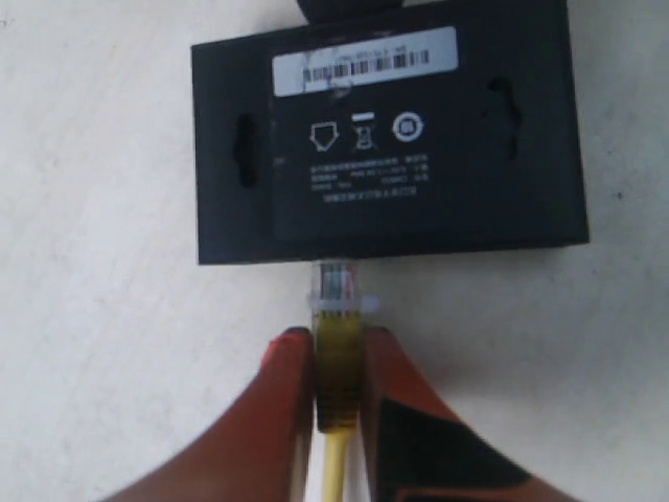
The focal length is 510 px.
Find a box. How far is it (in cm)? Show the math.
Location: (388, 158)
Endpoints: (195, 142), (577, 119)
Apparent span = √((577 - 195)² + (142 - 119)²) = 383 px
Real span ≈ 8.0 cm
Distance from the camera = focal length × real span / apparent span = 510 × 8.0 / 383 = 10.7 cm
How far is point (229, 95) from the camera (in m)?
0.115
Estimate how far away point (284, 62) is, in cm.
11.2
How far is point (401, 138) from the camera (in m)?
0.105
